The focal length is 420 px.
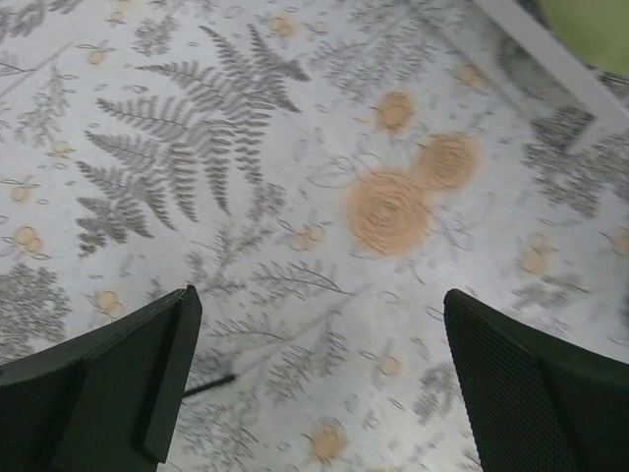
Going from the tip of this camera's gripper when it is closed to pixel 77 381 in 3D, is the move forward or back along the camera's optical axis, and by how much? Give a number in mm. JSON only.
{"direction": "back", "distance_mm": 71}

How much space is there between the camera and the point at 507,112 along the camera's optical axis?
22.2 cm

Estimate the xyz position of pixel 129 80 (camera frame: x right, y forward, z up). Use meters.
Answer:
(-0.105, 0.242, 0.088)

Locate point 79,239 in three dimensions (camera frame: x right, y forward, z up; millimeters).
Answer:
(-127, 230, -2)

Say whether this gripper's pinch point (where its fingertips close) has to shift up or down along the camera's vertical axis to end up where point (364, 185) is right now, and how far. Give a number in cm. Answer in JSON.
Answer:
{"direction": "up", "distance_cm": 4.7}

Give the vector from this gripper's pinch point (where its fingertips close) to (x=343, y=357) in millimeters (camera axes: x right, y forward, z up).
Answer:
(13, 61, -40)

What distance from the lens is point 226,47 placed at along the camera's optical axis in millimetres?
241

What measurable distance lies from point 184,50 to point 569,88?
0.20 m

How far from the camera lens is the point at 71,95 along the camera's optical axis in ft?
0.80

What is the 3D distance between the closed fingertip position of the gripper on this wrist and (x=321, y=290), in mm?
67

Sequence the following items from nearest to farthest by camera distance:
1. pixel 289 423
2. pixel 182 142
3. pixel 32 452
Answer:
1. pixel 32 452
2. pixel 289 423
3. pixel 182 142

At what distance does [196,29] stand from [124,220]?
0.381ft

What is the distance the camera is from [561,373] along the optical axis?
7.4 cm

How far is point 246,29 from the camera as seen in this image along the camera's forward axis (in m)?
0.24

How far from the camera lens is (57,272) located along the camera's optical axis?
0.23 meters

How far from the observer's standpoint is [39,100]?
245 millimetres

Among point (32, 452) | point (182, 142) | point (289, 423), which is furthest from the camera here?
point (182, 142)

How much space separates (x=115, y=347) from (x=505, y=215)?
0.623 ft

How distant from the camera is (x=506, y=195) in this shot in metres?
0.22

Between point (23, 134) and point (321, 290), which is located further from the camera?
point (23, 134)

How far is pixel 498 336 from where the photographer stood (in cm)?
9.9

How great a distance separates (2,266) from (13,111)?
8.9 centimetres

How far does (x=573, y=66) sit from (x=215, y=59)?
0.587ft

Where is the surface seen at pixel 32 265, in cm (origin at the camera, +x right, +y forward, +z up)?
(-15.2, 23.0, -1.6)

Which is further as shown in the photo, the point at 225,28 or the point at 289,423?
the point at 225,28

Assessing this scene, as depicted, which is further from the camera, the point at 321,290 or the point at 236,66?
the point at 236,66

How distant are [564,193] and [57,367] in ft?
0.74
